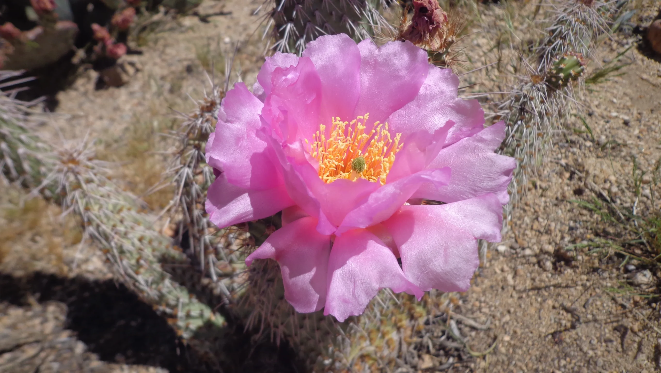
Operator: Quick one: the flower center or the pink petal at (445, 240), which is farther out from the camera?
Robot: the flower center
